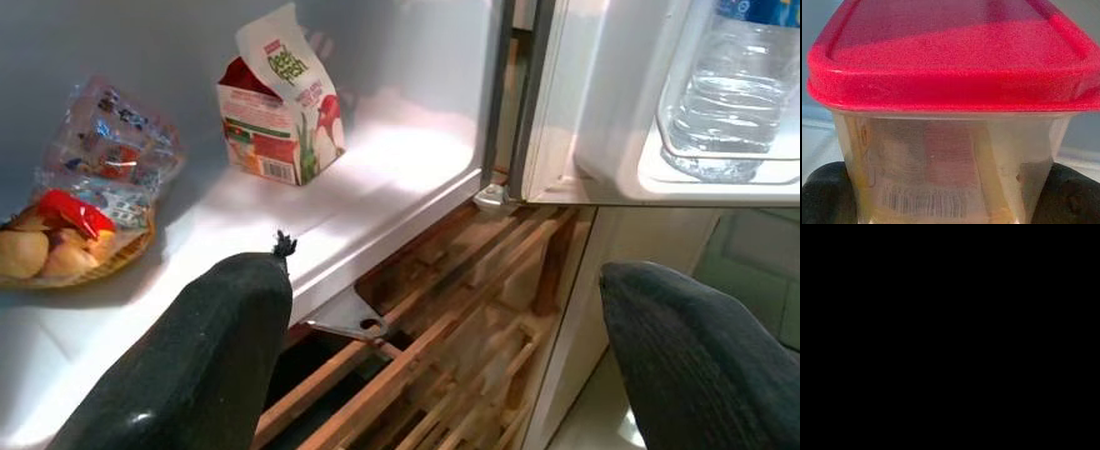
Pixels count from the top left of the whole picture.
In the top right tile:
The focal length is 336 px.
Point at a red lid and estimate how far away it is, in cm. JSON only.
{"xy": [954, 107], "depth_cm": 6.3}
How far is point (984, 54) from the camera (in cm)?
6.9
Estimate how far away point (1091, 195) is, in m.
0.071
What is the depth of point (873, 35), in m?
0.079
